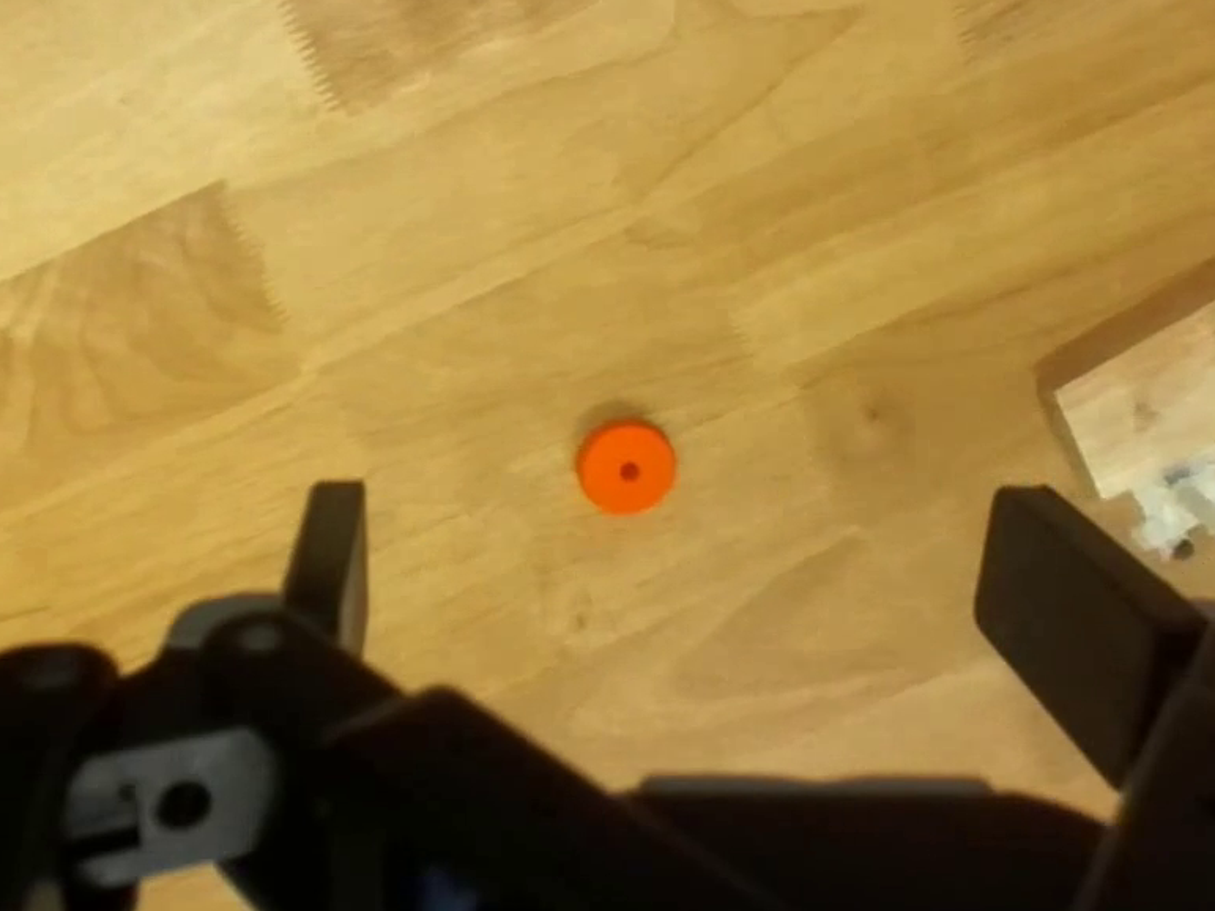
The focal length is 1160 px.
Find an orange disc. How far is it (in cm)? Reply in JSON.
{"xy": [629, 453], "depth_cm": 43.8}
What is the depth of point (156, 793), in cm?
11.2
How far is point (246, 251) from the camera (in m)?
0.42
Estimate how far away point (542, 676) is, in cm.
47.1
